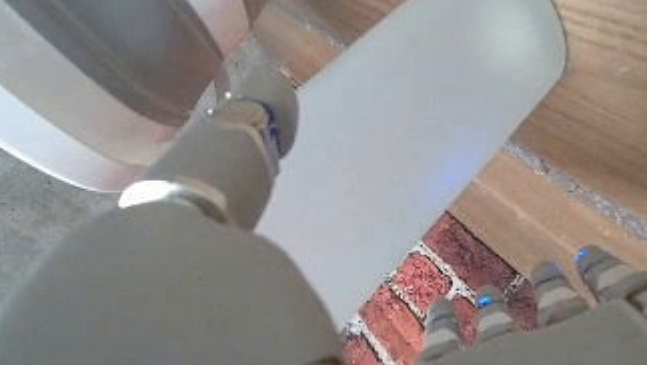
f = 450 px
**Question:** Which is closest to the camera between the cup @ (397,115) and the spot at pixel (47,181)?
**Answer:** That would be the cup @ (397,115).

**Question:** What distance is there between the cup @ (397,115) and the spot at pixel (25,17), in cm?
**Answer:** About 15.2 cm, straight-line.

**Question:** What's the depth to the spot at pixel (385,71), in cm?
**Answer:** 16.9 cm from the camera.

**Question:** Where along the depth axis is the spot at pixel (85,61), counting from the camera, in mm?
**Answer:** It's about 227 mm away.

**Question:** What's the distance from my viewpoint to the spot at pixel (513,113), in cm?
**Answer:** About 18.3 cm.

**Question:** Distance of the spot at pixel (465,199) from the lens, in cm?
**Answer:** It's roughly 49.2 cm from the lens.

